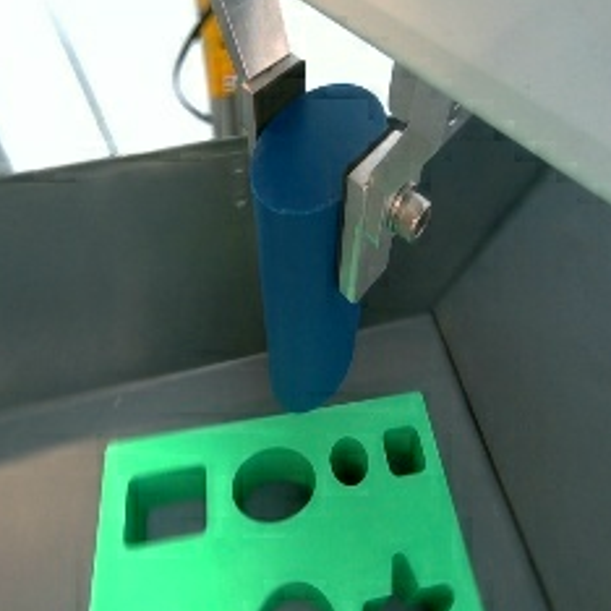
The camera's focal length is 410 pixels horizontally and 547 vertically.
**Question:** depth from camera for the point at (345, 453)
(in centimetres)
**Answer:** Looks like 30.1 cm.

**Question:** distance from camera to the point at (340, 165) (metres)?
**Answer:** Maybe 0.124 m.

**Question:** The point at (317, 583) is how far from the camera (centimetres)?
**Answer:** Approximately 24.5 cm.

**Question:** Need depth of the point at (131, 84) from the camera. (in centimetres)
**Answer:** It's about 33.7 cm away.

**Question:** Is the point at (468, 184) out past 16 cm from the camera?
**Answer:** yes

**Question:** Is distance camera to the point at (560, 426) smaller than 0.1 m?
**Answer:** no

